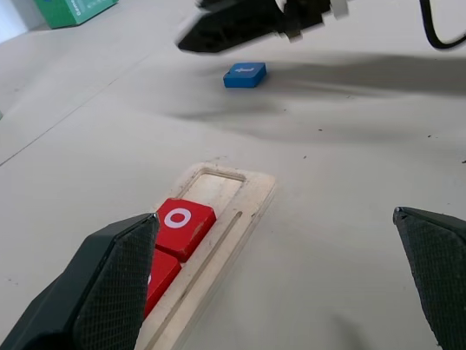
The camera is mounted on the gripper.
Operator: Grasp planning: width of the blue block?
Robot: 33 millimetres
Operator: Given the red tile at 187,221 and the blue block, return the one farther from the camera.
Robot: the blue block
